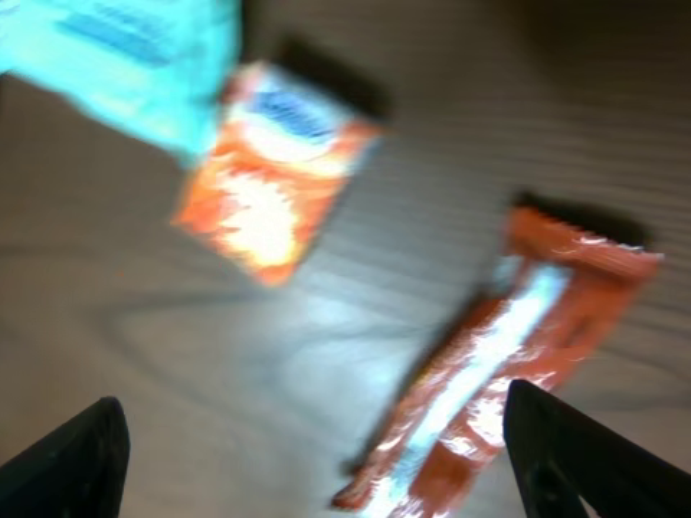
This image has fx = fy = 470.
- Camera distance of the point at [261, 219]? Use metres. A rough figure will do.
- Somewhere near 0.18 m.
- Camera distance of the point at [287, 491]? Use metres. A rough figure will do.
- Somewhere near 0.25 m.
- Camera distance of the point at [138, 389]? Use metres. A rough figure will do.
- Somewhere near 0.26 m.
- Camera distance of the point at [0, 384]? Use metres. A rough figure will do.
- Somewhere near 0.29 m.
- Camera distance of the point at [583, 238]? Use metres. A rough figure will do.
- Somewhere near 0.18 m.
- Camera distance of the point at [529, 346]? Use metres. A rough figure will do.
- Somewhere near 0.20 m.
